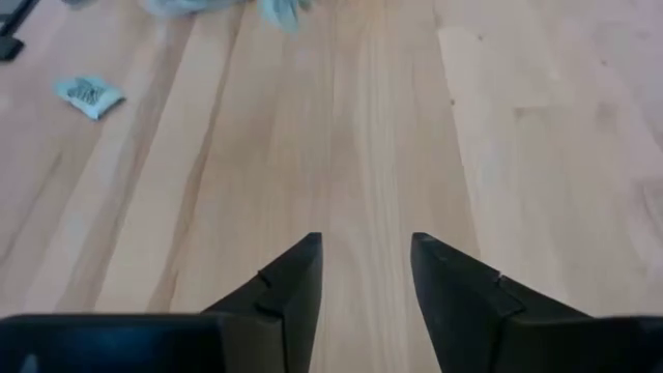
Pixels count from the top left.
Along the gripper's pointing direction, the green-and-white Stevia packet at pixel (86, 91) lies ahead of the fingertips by 20.0 centimetres.
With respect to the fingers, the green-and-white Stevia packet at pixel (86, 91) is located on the left.
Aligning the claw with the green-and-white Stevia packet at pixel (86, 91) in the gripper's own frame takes 22.3 centimetres to the left and 3.4 centimetres up.
